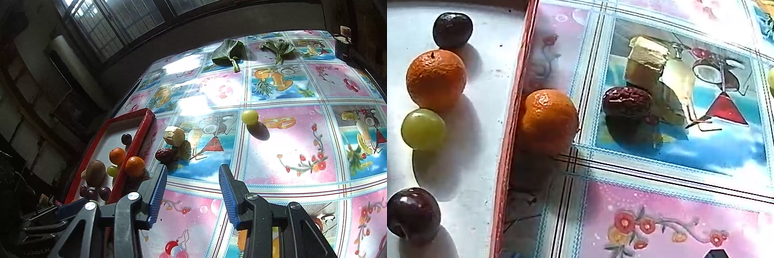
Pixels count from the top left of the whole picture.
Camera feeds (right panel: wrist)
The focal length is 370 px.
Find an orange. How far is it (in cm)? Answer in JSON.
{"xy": [549, 122], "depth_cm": 18.0}
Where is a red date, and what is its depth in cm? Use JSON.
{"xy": [628, 103], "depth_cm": 21.6}
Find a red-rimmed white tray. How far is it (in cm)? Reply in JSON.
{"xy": [531, 7], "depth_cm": 23.8}
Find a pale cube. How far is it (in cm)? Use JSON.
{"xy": [646, 59], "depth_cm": 22.6}
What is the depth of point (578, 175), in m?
0.203
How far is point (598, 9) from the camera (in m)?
0.280
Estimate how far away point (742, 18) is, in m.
0.329
